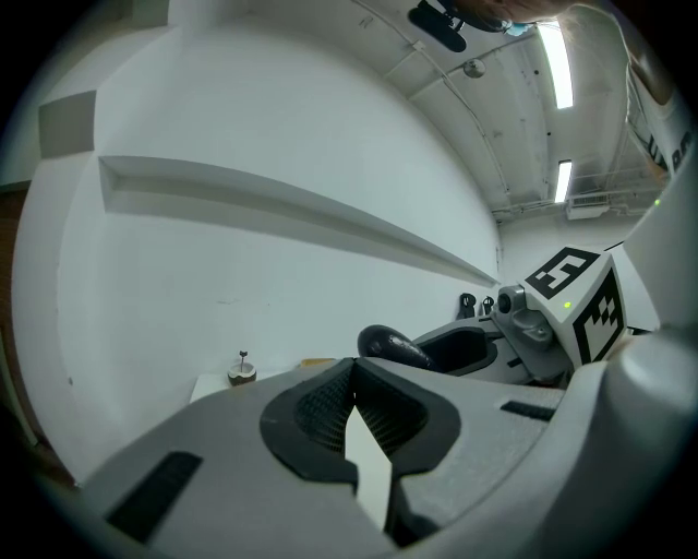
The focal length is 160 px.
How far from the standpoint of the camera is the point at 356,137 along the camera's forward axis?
0.750 metres

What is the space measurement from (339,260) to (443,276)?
117.4cm

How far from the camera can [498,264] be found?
3.048 meters

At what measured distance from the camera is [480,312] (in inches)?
90.95

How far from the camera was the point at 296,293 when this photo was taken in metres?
0.702

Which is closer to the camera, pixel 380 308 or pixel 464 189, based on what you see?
pixel 380 308

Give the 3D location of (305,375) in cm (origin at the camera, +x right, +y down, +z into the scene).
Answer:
(-2.4, 5.3, 8.0)

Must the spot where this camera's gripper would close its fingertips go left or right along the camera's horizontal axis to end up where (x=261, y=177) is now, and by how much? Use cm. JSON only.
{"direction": "left", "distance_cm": 32.5}

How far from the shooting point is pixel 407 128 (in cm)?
110.4

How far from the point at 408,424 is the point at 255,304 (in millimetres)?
686

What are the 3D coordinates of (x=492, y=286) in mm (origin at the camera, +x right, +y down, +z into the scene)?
(3085, 209, 2938)

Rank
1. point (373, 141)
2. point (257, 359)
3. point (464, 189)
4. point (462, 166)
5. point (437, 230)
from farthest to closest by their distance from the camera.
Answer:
1. point (462, 166)
2. point (464, 189)
3. point (437, 230)
4. point (373, 141)
5. point (257, 359)

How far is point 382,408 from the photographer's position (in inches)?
2.87

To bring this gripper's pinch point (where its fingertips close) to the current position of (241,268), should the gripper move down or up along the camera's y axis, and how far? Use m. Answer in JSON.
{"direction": "up", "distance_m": 0.089}

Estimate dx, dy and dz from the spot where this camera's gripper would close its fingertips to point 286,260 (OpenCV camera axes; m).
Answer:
(-0.286, -0.125, 0.573)

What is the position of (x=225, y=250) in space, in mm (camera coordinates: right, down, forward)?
(-486, -103, 546)

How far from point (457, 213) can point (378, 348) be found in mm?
1928

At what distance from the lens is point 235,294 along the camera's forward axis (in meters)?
0.563

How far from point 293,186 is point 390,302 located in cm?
84.7

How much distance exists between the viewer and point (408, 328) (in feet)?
3.757

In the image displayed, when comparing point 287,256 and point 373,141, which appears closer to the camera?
point 287,256

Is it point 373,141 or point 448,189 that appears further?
point 448,189

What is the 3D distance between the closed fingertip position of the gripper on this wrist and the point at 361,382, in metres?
0.021

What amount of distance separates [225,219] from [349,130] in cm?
78.0

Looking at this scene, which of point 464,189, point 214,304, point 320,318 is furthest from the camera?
point 464,189

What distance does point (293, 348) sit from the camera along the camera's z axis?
681 mm

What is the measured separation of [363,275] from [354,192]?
43.7cm
